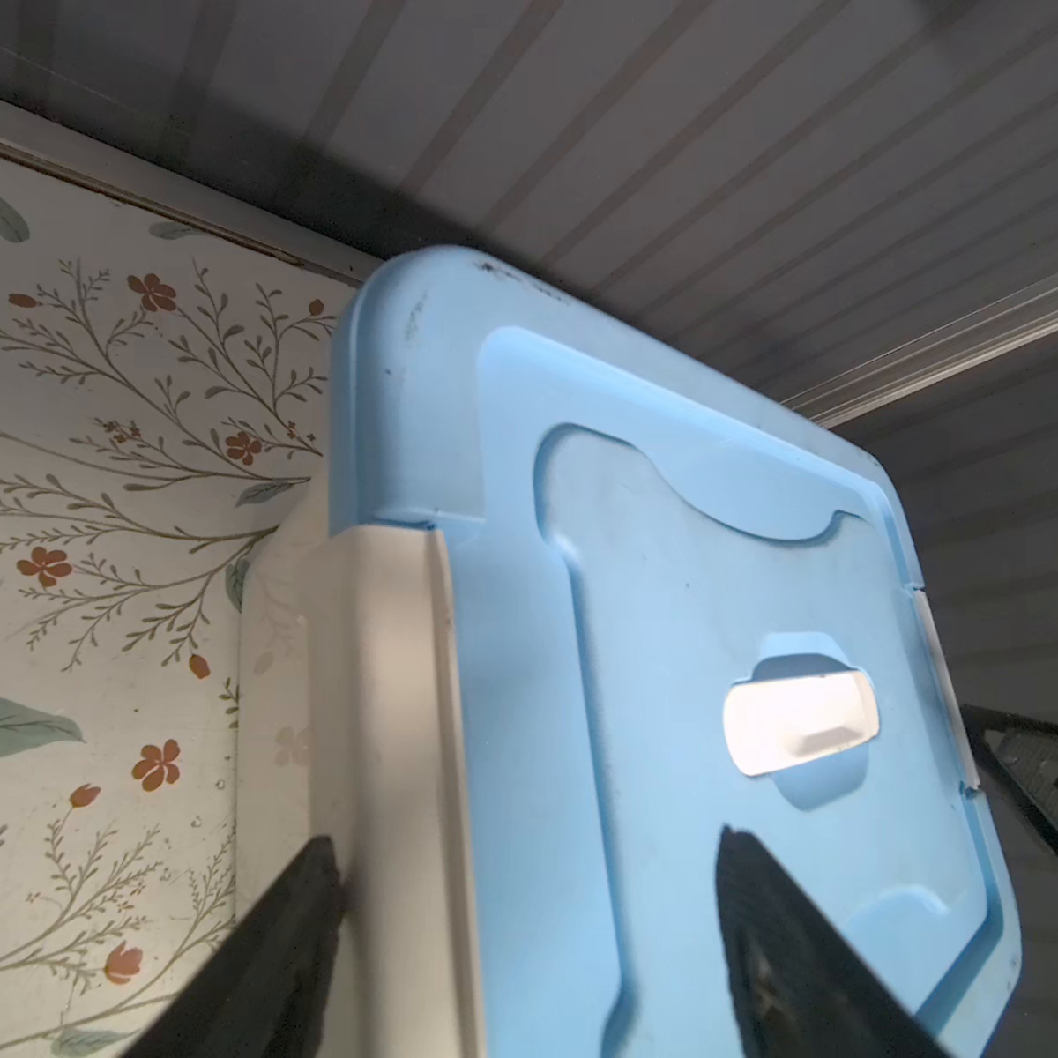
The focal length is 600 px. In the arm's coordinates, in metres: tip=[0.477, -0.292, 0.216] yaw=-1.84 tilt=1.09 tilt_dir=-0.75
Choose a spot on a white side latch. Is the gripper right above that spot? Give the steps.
White side latch: pixel (389, 733)
Spot straight below the gripper: (451, 868)
Gap right in the picture ≈ -0.014 m
Gap up in the picture ≈ 0.021 m
Picture right, in the arm's axes = (cos(yaw), sin(yaw)) = (cos(-1.84), sin(-1.84)) = (-0.266, -0.964)
Picture up, in the arm's axes = (-sin(yaw), cos(yaw)) = (0.964, -0.266)
Move = gap right · picture right + gap up · picture up = -0.014 · (-0.266, -0.964) + 0.021 · (0.964, -0.266) = (0.024, 0.008) m
Goal = tip + move = (0.477, -0.292) + (0.024, 0.008) = (0.501, -0.284) m
Distance to move = √(0.024² + 0.008²) = 0.025 m
Lined up (within 0.02 m)? 0.025 ≥ 0.02, so no
